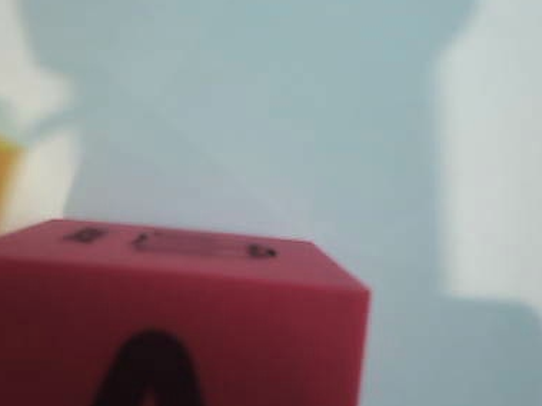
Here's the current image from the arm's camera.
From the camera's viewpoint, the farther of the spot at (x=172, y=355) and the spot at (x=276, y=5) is the spot at (x=276, y=5).
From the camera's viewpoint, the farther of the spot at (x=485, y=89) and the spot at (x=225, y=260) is the spot at (x=485, y=89).
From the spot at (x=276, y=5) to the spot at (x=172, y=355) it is 7.0 centimeters.
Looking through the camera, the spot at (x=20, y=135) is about 12.1 centimeters away.
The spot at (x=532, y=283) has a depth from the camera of 12.5 centimeters.
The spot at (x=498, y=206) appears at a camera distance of 12.4 centimeters.
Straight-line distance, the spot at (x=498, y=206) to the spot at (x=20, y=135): 9.0 centimeters.
